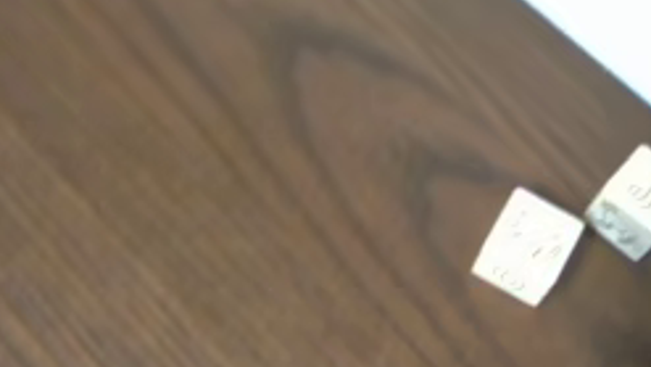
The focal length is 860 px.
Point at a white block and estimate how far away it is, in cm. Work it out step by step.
Position in the image: (533, 233)
Opposite edges: (505, 289), (552, 203)
Size in pixels = √((552 - 505)² + (289 - 203)²) = 98 px
Actual size ≈ 3.8 cm
Distance from the camera = focal length × actual size / size in pixels = 860 × 3.8 / 98 = 33.3 cm
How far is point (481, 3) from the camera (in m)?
0.40
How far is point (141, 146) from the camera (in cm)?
35.3
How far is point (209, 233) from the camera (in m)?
0.34
